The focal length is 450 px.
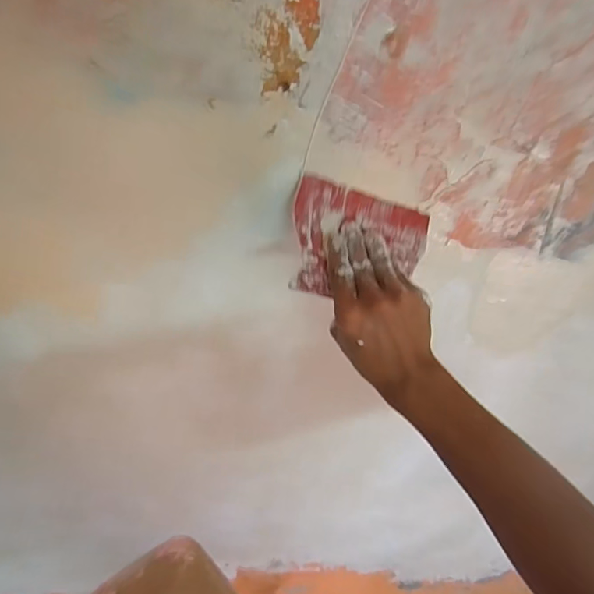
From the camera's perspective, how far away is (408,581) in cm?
111.9

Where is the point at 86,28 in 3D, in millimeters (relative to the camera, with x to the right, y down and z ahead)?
(-143, -177, 324)

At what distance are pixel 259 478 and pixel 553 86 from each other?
65.6cm

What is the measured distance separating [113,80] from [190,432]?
1.402 feet

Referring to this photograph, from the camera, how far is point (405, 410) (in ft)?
1.151

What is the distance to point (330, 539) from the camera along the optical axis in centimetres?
92.2

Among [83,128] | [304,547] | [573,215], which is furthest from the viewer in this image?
[304,547]

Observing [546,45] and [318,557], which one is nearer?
[546,45]

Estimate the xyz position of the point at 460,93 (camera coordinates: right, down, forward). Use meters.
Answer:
(0.124, -0.151, 0.371)

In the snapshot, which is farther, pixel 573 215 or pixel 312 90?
pixel 573 215

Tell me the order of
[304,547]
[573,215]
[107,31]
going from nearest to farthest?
[107,31]
[573,215]
[304,547]

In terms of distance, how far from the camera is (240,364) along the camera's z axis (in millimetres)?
525

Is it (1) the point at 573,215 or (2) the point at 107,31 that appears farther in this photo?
(1) the point at 573,215

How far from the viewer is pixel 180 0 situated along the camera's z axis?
32.0 cm

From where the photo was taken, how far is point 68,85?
0.345 metres

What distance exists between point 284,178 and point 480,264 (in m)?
0.219

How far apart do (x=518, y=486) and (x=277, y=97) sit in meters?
0.339

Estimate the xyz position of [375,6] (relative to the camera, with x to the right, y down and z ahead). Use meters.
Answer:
(0.052, -0.192, 0.332)

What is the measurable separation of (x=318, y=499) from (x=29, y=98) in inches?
29.53

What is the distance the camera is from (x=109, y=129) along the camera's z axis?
0.365 metres

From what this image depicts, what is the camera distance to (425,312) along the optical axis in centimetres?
35.4

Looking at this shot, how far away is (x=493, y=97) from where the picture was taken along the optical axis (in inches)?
14.76

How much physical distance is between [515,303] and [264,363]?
288 mm
